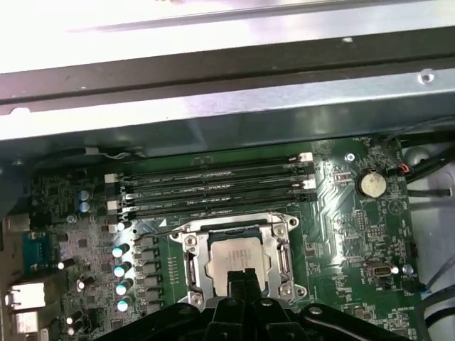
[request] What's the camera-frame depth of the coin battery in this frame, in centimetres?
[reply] Roughly 22.1 centimeters from the viewpoint.
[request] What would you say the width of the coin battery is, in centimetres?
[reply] It's about 2.2 centimeters across.
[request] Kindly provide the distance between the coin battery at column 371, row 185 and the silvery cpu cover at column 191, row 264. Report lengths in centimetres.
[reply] I'd say 15.4 centimeters.
